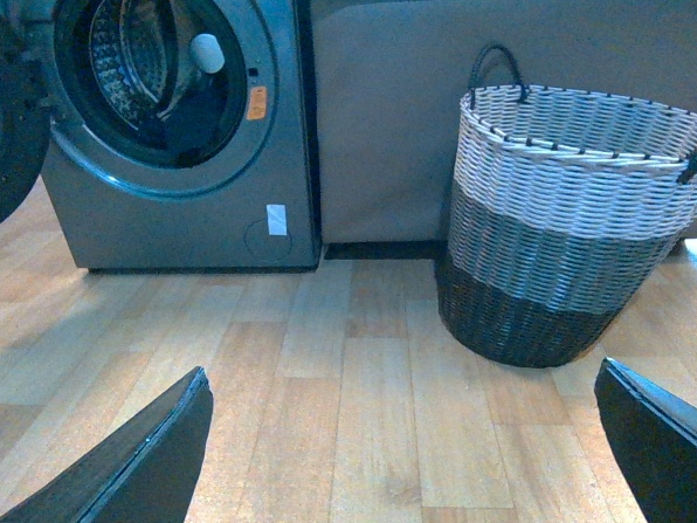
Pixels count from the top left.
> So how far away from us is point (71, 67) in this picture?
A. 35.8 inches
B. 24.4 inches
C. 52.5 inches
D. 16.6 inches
A
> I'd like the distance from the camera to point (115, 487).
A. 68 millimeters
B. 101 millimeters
A
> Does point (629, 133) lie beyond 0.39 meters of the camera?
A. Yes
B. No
A
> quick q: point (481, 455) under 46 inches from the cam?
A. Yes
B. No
A
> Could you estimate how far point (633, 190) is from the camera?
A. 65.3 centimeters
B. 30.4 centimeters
A
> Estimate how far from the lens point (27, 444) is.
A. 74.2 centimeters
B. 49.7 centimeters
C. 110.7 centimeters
A
